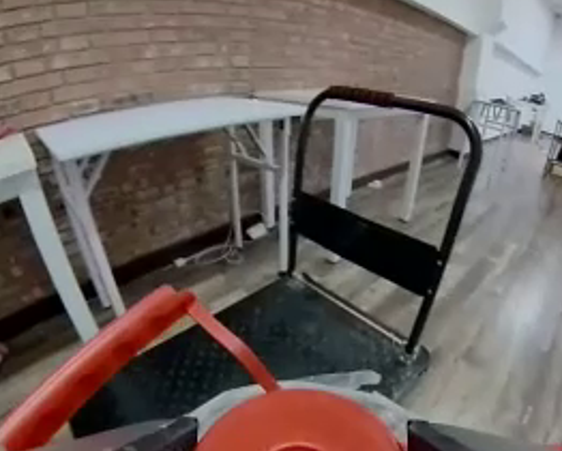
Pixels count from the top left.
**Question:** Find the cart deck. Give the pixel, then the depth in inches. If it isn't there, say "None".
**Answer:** (252, 333), 36.7 inches

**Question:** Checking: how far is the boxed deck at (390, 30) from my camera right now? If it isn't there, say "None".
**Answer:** None

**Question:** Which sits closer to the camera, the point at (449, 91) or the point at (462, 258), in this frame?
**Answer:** the point at (462, 258)

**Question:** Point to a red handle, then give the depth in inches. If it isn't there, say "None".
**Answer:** (101, 359), 4.1 inches

